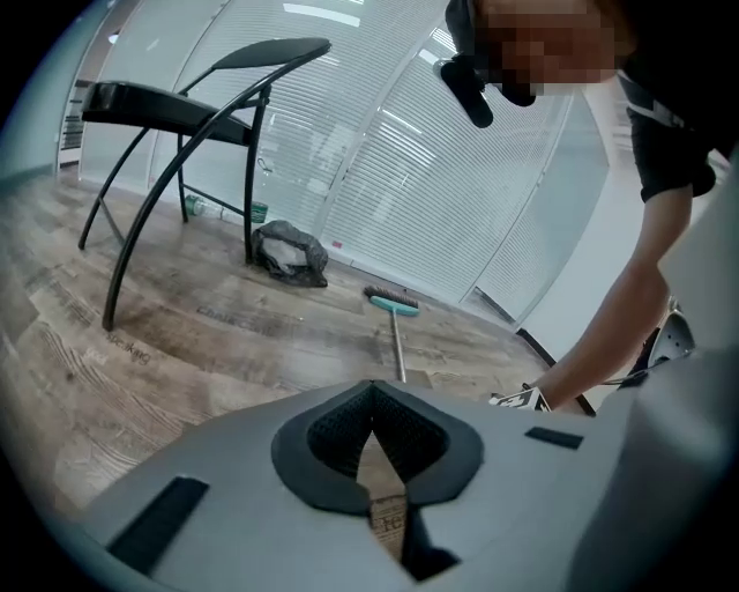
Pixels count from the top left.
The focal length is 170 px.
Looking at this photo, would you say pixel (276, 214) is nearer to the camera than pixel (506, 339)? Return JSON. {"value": true}
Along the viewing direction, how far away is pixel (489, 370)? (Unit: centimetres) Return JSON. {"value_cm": 66.1}
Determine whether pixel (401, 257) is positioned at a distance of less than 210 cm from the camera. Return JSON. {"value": true}
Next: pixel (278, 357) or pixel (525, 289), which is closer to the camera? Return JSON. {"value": "pixel (278, 357)"}
